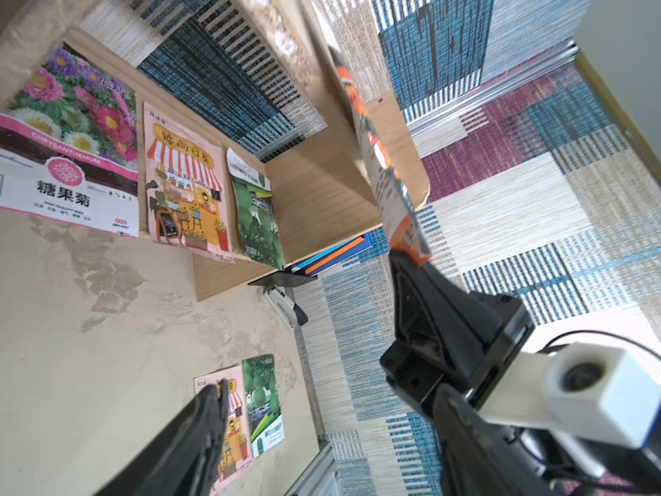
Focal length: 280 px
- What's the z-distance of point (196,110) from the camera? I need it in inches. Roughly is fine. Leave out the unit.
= 22
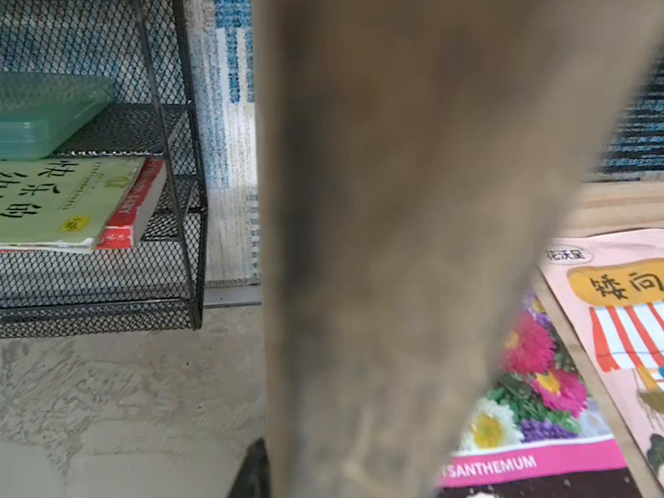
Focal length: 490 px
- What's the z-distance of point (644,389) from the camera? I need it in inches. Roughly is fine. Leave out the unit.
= 8
